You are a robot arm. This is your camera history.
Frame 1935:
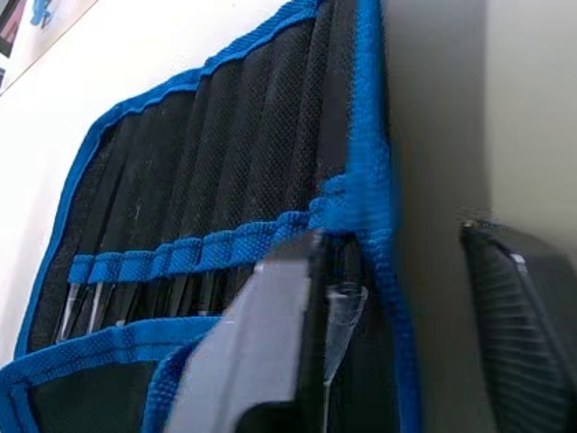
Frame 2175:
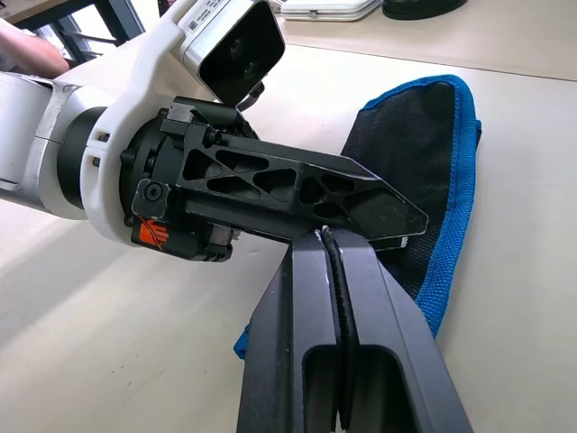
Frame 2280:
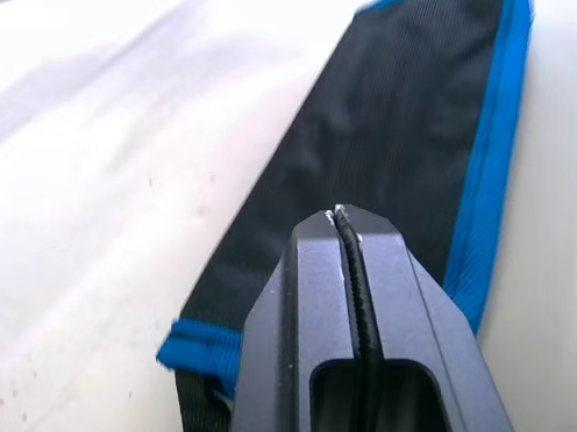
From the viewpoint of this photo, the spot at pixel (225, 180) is 17.9 cm away.
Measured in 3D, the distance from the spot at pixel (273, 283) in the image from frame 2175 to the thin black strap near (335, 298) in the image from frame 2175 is 1.4 cm.
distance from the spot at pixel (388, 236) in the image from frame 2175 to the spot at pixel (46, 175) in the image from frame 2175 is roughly 13.0 cm
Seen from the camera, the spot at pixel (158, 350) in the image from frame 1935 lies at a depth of 15.3 cm.
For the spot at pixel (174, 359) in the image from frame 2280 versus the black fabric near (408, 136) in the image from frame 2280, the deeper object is the black fabric near (408, 136) in the image from frame 2280.
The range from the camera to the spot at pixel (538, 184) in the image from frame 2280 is 13.8 cm.
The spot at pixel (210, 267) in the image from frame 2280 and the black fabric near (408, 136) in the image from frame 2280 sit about 7.4 cm from each other.
